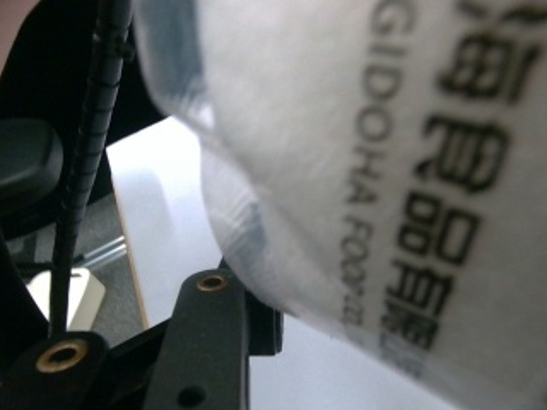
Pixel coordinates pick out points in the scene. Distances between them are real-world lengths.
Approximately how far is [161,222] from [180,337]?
0.239 metres

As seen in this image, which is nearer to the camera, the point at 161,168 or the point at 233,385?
the point at 233,385

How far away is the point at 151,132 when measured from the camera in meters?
0.383

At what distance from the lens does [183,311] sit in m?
0.077

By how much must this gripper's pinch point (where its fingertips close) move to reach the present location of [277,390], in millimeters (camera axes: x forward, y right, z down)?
(80, -17, 89)

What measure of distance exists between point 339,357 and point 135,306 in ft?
3.398

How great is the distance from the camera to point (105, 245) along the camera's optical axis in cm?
130.9

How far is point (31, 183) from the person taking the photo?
0.229 metres

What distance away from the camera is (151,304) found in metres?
0.251

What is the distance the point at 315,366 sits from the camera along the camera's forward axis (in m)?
0.193

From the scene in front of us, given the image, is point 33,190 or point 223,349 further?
point 33,190

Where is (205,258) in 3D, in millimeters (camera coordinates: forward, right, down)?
(263, -46, 37)

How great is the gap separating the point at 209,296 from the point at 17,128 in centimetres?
24.7

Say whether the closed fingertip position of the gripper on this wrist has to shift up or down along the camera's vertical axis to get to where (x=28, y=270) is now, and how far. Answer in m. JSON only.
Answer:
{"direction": "down", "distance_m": 0.191}

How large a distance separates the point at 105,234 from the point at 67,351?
4.554 feet

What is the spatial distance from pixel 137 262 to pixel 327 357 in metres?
0.157

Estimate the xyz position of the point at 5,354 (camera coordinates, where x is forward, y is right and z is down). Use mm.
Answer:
(314, -211, 119)

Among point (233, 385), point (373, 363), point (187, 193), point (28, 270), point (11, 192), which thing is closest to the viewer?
point (233, 385)

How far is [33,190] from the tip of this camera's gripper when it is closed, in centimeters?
20.0

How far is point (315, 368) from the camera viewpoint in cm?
19.2

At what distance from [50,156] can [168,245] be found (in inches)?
3.70

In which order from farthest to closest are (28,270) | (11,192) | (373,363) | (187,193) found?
(28,270) > (187,193) > (11,192) > (373,363)

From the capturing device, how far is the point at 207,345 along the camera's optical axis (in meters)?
0.068

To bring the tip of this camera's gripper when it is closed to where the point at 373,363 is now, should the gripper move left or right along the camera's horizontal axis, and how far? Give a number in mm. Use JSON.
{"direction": "right", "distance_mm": 32}

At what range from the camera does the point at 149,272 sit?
270 mm

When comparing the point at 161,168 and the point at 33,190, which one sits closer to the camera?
the point at 33,190

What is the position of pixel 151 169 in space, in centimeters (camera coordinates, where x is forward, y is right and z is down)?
(34.5, -10.9, -3.1)
